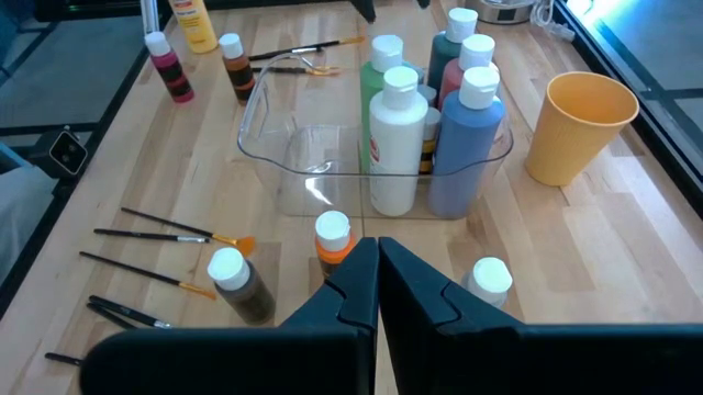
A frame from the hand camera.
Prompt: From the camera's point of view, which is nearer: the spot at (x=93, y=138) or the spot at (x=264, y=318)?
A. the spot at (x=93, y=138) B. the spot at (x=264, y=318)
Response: B

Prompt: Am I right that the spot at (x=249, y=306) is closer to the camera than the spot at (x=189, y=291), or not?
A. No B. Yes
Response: B

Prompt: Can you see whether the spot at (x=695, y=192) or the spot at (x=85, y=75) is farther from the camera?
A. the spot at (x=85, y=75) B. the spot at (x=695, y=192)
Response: A

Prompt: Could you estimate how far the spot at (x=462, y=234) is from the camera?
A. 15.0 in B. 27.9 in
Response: A

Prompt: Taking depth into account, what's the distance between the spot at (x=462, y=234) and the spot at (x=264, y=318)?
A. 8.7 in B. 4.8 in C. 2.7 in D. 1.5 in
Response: A

